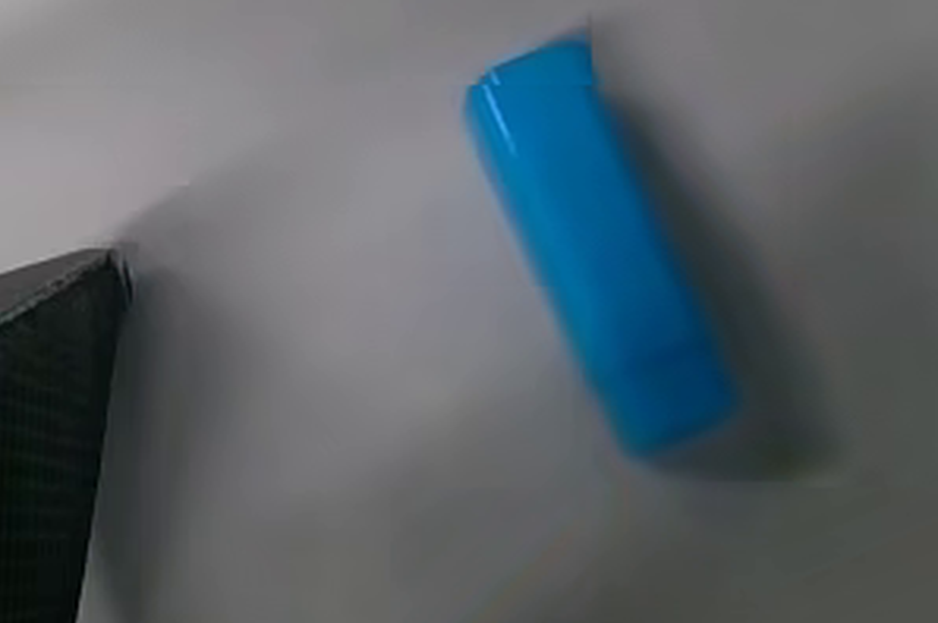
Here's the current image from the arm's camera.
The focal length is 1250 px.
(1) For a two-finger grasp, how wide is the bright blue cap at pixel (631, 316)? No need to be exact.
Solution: 1 centimetre wide.
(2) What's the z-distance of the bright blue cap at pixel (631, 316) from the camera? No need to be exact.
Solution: Roughly 10 centimetres from the viewpoint.
